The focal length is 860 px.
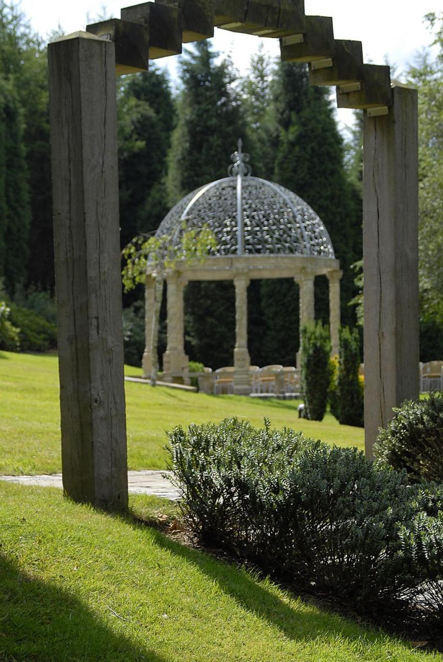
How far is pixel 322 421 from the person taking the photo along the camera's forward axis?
15703 mm

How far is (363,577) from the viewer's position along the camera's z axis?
3.92m

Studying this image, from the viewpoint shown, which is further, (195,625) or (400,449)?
(400,449)

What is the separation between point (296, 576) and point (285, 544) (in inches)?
7.0

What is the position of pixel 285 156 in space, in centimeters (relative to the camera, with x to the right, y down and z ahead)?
(211, -570, 2826)

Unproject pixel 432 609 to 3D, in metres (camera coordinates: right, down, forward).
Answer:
(0.96, 1.26, 3.86)

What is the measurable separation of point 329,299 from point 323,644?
19.4 m

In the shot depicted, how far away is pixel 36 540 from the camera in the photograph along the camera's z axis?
3.85 metres

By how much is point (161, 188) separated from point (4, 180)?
23.5ft

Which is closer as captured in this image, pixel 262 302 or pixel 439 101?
pixel 439 101

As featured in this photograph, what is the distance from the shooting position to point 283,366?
91.8 ft

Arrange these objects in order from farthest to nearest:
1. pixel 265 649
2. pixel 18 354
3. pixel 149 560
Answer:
pixel 18 354 > pixel 149 560 > pixel 265 649

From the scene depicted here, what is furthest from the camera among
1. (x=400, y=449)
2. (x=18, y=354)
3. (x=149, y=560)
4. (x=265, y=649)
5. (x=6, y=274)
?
(x=6, y=274)

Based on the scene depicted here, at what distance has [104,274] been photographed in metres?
4.68

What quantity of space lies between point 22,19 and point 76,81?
31.2m

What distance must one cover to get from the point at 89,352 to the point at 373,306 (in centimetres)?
230

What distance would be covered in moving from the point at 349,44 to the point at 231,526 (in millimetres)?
3388

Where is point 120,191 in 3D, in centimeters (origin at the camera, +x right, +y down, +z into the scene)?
(-357, -493, 3063)

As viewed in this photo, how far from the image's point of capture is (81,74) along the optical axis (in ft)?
15.2

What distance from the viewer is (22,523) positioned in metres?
4.01

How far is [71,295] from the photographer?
4.68 metres

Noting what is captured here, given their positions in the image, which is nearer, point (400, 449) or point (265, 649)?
point (265, 649)

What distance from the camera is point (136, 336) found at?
87.8 ft
